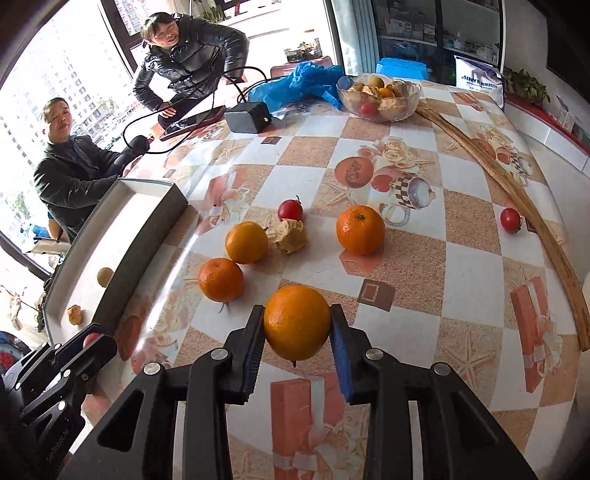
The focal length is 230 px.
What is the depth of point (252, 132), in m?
0.31
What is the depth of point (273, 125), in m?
0.31
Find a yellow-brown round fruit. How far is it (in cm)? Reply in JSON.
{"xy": [246, 240], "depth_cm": 16.8}
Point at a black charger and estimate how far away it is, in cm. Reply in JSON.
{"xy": [249, 117], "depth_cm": 28.2}
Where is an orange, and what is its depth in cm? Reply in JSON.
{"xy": [298, 324], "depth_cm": 9.4}
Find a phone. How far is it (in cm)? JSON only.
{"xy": [203, 119], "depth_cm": 37.2}
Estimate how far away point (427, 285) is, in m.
0.15
